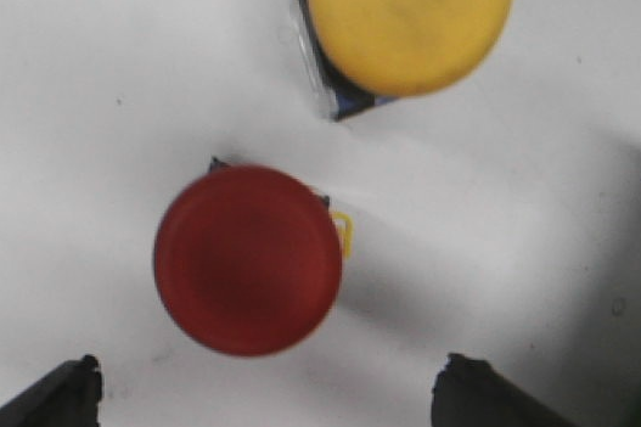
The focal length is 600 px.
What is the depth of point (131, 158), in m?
0.190
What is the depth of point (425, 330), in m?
0.204
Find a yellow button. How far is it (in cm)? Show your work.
Position in the image: (400, 46)
Edge pixels: (322, 46), (490, 46)
Apparent span = 490 - 322 = 168 px
True span ≈ 3.2 cm
Distance = focal length · true span / apparent span = 600 · 3.2 / 168 = 11.4 cm
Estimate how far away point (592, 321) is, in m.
0.204
